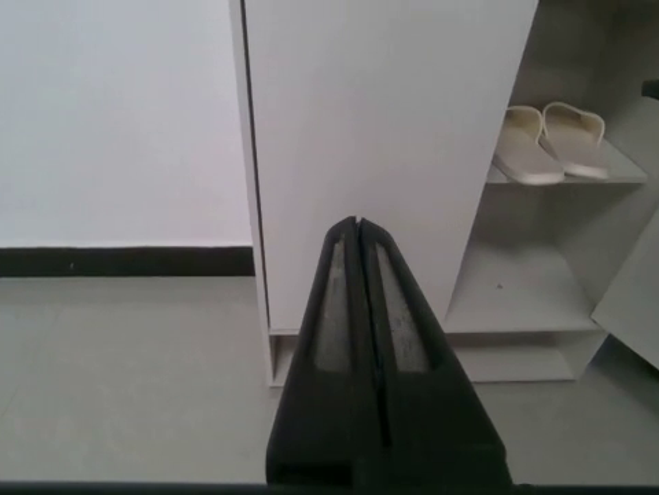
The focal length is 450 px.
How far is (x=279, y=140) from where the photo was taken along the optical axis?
329 mm

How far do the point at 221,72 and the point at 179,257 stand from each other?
265 millimetres

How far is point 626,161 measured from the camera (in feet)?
1.460

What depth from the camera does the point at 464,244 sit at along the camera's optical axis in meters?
0.409

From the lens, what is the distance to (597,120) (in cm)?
45.8

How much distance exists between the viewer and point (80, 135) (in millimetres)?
524

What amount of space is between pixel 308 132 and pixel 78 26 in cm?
31.5

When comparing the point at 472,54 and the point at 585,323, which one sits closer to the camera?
the point at 472,54

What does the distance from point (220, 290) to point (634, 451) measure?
54.8 centimetres

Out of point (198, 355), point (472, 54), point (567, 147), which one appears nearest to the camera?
point (472, 54)

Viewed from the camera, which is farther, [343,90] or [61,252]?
[61,252]

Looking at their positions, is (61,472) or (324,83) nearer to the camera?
(324,83)

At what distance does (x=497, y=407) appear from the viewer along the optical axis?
0.542 metres

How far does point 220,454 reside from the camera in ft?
1.570

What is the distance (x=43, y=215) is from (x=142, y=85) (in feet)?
0.774

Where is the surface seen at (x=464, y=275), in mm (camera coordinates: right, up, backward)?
(161, -34, -538)

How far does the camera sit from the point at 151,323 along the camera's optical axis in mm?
590

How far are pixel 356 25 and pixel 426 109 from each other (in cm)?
7.7

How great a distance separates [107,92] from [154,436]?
1.275 ft

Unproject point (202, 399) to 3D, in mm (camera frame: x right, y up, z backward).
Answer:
(-151, -180, -522)

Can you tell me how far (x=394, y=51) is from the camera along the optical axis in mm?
297

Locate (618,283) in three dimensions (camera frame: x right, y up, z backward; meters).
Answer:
(0.292, -0.037, -0.454)

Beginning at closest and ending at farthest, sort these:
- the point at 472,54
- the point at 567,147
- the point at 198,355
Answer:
the point at 472,54 → the point at 567,147 → the point at 198,355
